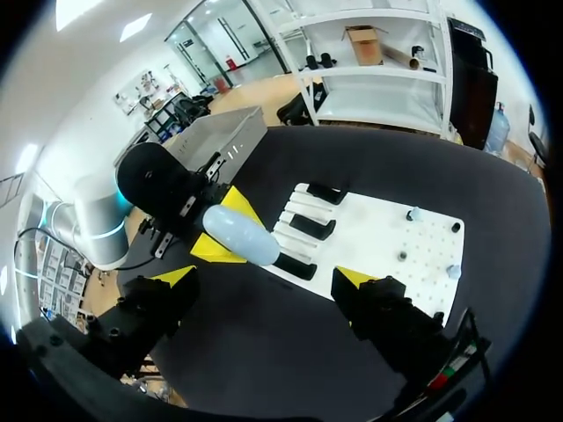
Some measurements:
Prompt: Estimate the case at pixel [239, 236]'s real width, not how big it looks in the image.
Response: 0.024 meters

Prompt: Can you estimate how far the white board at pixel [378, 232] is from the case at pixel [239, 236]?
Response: 0.202 meters

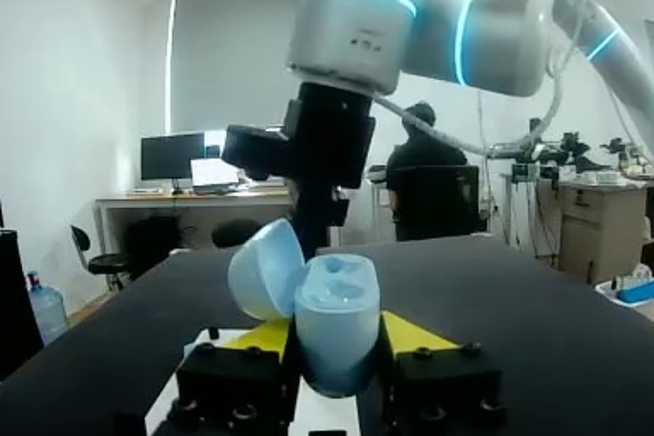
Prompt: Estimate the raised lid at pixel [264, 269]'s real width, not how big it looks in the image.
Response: 0.025 meters

